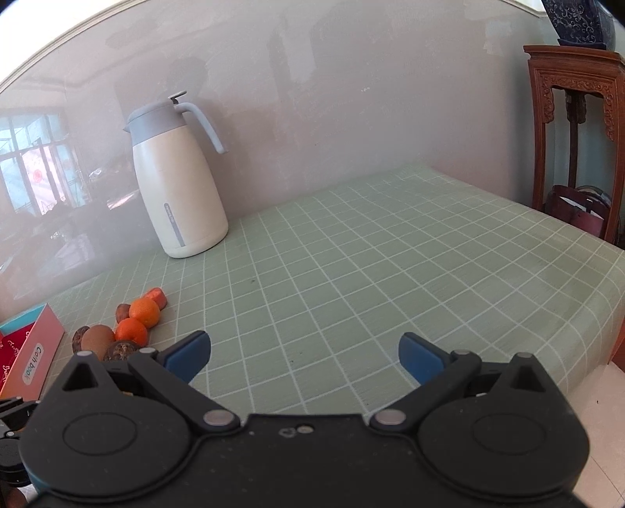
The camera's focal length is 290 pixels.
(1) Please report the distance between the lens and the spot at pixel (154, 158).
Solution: 38.8 cm
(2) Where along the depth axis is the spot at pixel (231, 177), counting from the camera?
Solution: 55.4 cm
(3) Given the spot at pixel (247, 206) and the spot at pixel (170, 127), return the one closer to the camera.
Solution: the spot at pixel (170, 127)
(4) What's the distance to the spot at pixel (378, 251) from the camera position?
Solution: 35.3 cm
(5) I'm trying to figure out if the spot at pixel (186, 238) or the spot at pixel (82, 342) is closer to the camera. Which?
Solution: the spot at pixel (82, 342)
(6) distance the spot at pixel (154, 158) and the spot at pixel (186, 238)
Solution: 14.2 cm
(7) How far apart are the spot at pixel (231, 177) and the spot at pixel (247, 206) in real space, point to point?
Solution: 6.8 cm
